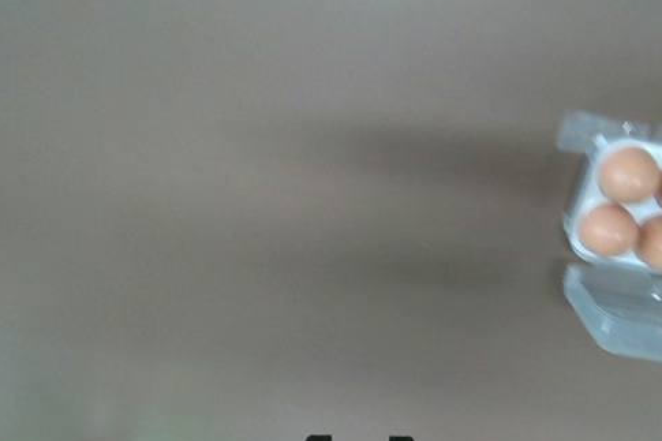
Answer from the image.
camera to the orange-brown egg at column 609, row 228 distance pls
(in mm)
396 millimeters.
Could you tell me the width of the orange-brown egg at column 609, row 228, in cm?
4.1 centimeters.
